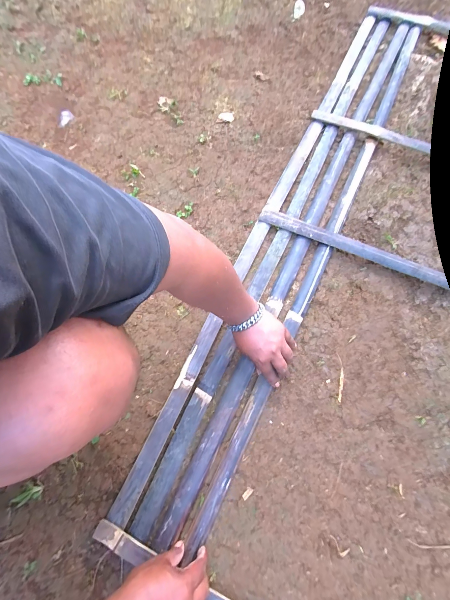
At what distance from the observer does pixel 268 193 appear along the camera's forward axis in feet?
2.129

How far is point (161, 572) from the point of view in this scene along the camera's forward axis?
1.205 ft

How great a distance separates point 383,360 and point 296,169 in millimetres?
475

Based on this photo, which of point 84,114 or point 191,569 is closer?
point 191,569

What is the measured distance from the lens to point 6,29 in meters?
0.830

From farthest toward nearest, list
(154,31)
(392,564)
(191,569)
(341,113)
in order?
1. (154,31)
2. (341,113)
3. (392,564)
4. (191,569)

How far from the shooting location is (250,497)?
0.467 meters

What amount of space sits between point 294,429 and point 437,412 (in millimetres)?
267

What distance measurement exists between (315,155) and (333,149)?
54mm

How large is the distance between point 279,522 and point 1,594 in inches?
18.23

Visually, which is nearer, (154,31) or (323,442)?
(323,442)

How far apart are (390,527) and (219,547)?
29.3 cm

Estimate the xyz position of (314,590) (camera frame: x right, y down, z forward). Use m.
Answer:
(0.145, 0.467, 0.431)

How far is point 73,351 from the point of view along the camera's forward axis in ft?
0.601

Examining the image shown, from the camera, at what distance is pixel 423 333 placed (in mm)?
542

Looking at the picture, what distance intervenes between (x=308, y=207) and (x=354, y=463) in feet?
1.754

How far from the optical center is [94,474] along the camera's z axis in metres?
0.483

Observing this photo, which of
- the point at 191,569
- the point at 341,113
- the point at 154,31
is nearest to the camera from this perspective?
the point at 191,569

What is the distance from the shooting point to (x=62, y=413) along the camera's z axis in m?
0.171

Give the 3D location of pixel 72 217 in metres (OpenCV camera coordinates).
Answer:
(-0.091, -0.049, 0.159)

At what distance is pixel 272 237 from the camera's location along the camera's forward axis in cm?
61.2

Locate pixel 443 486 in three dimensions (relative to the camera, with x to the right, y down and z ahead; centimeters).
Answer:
(38.1, 32.4, 46.7)

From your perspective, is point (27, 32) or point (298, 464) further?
point (27, 32)
